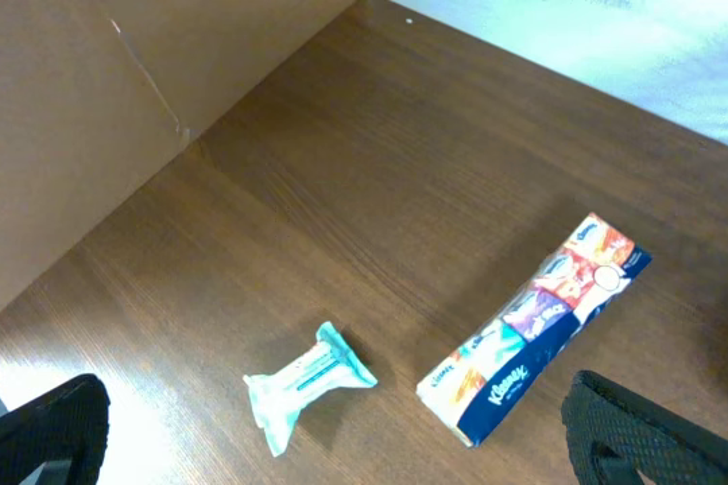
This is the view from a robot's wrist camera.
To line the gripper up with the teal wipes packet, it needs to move 0.026 m left.
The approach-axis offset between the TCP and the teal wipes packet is 0.266 m.
